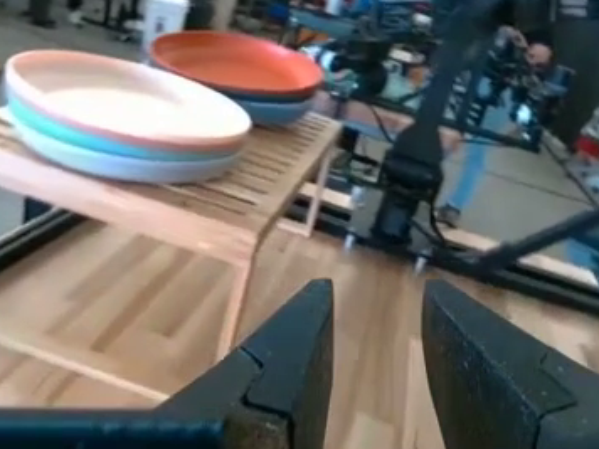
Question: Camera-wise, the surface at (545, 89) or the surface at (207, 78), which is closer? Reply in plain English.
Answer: Looking at the surface at (545, 89) and the surface at (207, 78), what sits nearer the lens is the surface at (207, 78).

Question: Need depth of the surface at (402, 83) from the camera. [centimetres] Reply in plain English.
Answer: The surface at (402, 83) has a depth from the camera of 198.3 centimetres.

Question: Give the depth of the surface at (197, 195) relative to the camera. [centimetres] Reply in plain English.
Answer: The camera sees the surface at (197, 195) at a depth of 40.3 centimetres.

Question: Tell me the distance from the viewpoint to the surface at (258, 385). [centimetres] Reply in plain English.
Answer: The camera is separated from the surface at (258, 385) by 6.4 centimetres.

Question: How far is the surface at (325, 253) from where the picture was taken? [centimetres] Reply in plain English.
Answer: The camera depth at the surface at (325, 253) is 75.5 centimetres.

